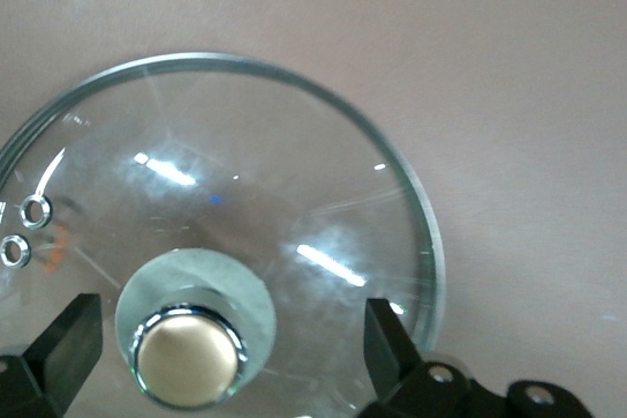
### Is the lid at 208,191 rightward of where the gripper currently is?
No

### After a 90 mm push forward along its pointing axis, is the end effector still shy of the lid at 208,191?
No

